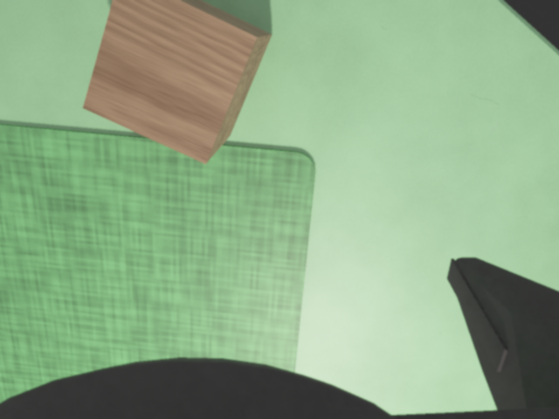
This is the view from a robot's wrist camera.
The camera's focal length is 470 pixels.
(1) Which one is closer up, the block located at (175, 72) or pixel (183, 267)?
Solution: block located at (175, 72)
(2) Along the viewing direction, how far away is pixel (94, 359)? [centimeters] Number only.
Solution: 31.7
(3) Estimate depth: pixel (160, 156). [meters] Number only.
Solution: 0.260
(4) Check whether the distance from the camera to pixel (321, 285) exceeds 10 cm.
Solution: Yes.
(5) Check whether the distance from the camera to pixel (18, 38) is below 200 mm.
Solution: No.
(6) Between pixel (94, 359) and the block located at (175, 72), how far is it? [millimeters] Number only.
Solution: 218
